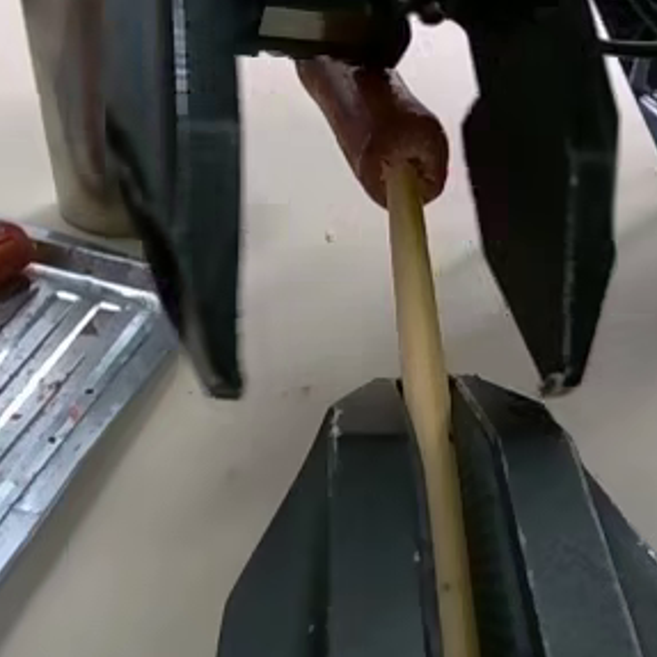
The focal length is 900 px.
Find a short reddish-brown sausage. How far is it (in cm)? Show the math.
Location: (385, 131)
Edge pixels: (339, 146), (416, 101)
Apparent size = sqrt((416 - 339)^2 + (146 - 101)^2) = 89 px
Actual size: about 1.6 cm
Distance from the camera = focal length * actual size / apparent size = 900 * 1.6 / 89 = 16.2 cm
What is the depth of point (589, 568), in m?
0.065
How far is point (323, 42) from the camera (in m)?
0.155
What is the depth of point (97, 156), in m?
0.281
